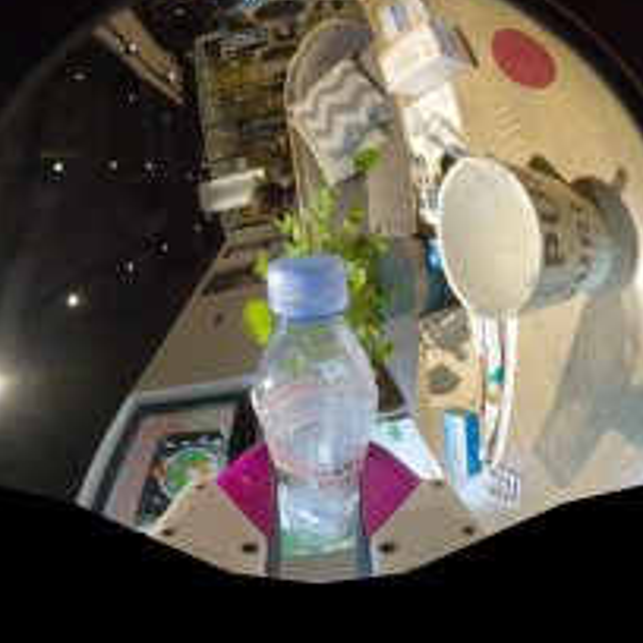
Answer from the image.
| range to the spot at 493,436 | 12 in |
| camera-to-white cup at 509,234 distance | 4 in |
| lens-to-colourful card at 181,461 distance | 50 in |
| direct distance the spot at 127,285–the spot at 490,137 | 137 in |
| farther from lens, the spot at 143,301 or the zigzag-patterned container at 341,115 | the spot at 143,301 |
